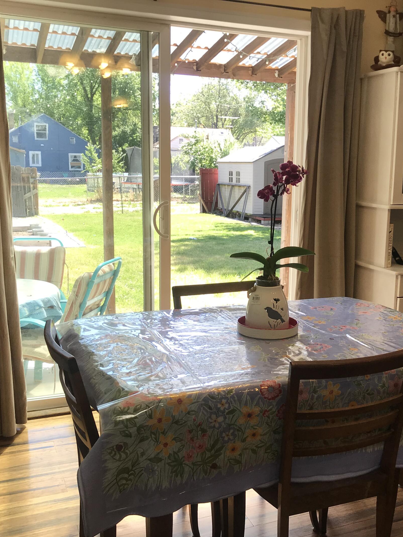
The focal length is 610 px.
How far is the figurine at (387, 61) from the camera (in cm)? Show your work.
Edges: (370, 66), (400, 60)
True span ≈ 16.8 cm
Span in the image = √((400 - 370)² + (66 - 60)²) = 31 px
Distance = focal length · true span / span in the image = 610 · 16.8 / 31 = 330.6 cm
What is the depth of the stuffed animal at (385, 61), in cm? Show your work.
Edges: (370, 66), (400, 60)
True span ≈ 16.8 cm
Span in the image = √((400 - 370)² + (66 - 60)²) = 31 px
Distance = focal length · true span / span in the image = 610 · 16.8 / 31 = 330.6 cm
